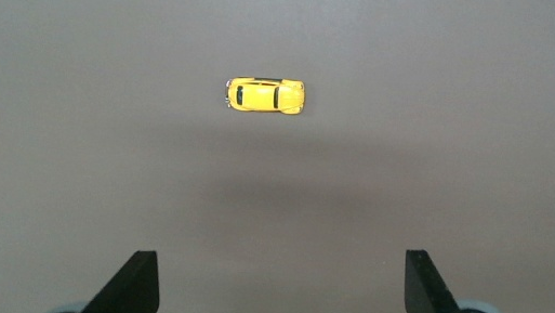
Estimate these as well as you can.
(1) Is the car @ (265, 94) found on the right side of the jaws from the camera's view? Write 1 for yes and 0 for no.
Solution: 0
(2) Robot, how far up or down in your own frame do you need to shift to line up with the car @ (265, 94)? Give it in cm.
Solution: up: 3.4 cm
(3) How far does the hand have to reach forward to get level with the car @ (265, 94)? Give it in cm.
Solution: approximately 40.4 cm
